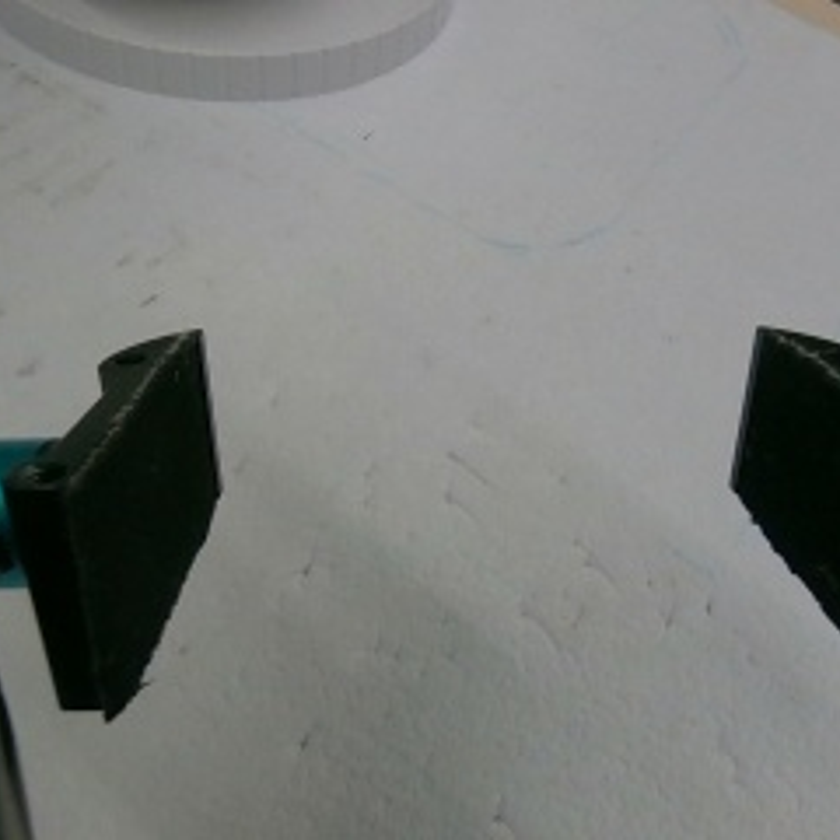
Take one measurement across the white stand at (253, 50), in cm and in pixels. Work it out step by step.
Real span ≈ 11.8 cm
Opposite edges: (40, 50), (418, 50)
Span in pixels = 418 − 40 = 378 px
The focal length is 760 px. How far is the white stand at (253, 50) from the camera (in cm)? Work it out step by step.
Distance from the camera = focal length × real span ÷ span in pixels = 760 × 11.8 ÷ 378 = 23.7 cm
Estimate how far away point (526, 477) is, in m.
0.17
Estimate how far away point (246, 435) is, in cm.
17.1
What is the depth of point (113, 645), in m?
0.08
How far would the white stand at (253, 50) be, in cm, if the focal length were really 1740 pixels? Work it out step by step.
Distance from the camera = focal length × real span ÷ span in pixels = 1740 × 11.8 ÷ 378 = 54.3 cm
